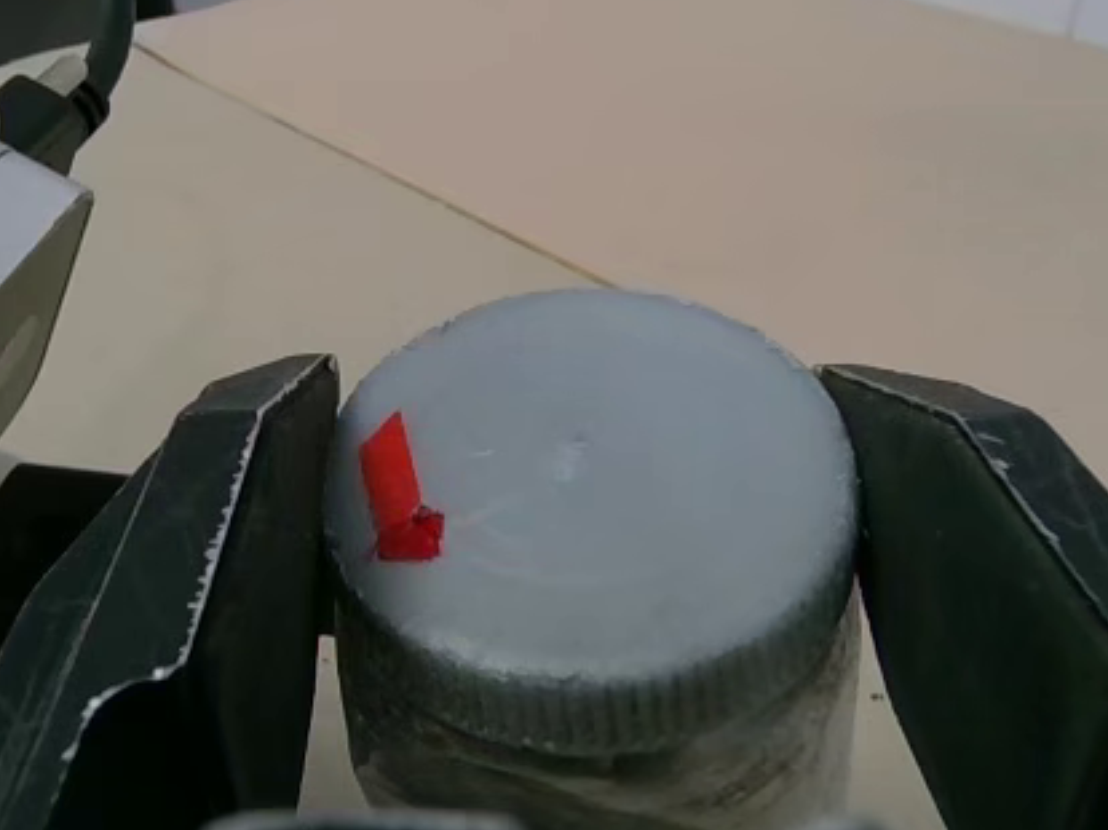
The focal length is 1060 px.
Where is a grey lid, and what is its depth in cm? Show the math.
Pixel: (635, 469)
Edges: (327, 522), (855, 522)
Apparent span = 855 - 327 = 528 px
Physical span ≈ 4.3 cm
Distance = focal length × physical span / apparent span = 1060 × 4.3 / 528 = 8.6 cm
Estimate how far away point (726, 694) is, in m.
0.077
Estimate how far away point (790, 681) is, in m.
0.081
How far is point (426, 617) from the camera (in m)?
0.079
